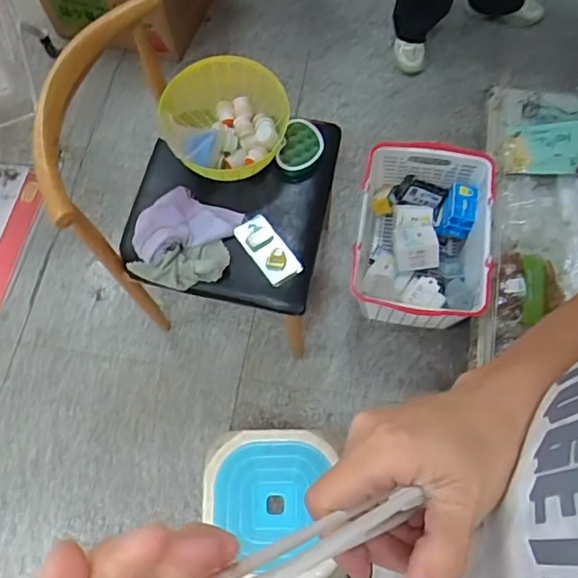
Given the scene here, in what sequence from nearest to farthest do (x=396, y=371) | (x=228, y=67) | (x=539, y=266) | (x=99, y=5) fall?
(x=228, y=67) → (x=539, y=266) → (x=396, y=371) → (x=99, y=5)

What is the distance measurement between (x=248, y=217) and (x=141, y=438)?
2.089 ft

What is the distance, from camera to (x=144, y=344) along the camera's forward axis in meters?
1.501

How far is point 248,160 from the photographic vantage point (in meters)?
1.134

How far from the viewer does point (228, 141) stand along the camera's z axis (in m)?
1.154

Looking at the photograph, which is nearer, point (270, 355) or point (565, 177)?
point (565, 177)

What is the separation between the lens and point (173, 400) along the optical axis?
1392 millimetres

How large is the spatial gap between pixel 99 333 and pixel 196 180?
0.603 metres

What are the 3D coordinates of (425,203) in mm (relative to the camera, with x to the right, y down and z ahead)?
(343, -216, 1422)

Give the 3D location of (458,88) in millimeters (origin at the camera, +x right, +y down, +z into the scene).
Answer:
(484, -573, 1617)

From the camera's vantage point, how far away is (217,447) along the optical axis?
41.78 inches

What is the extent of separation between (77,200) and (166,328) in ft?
1.652

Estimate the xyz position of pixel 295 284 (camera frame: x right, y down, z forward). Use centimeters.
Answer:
(1.3, -0.8, 108.0)

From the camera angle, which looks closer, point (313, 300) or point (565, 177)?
point (565, 177)

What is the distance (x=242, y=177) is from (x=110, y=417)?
0.709 m

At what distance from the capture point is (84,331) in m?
1.520

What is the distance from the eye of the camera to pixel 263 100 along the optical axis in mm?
1180

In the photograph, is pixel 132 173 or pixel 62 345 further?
pixel 132 173

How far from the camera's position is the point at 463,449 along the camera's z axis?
275mm

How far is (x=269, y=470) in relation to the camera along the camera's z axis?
1.039 m

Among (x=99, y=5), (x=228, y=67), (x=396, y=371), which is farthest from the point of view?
(x=99, y=5)

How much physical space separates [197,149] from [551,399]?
0.899 metres

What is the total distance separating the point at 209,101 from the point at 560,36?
3.237ft
